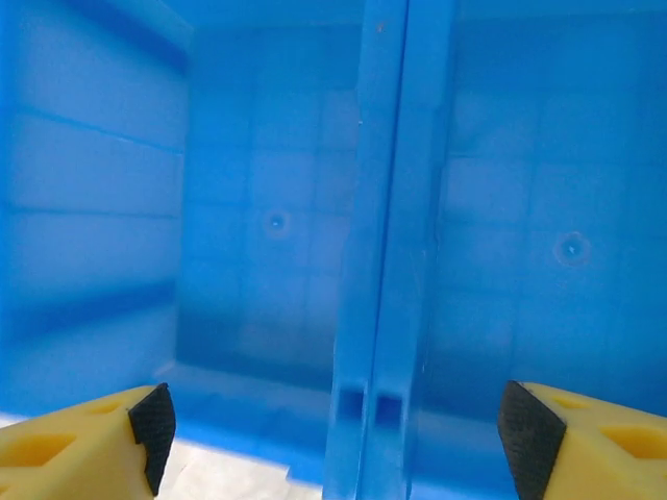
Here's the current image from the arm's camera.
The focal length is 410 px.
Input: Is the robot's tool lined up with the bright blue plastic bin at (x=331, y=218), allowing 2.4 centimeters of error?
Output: yep
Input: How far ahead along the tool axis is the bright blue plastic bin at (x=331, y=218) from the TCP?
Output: 14.1 centimeters
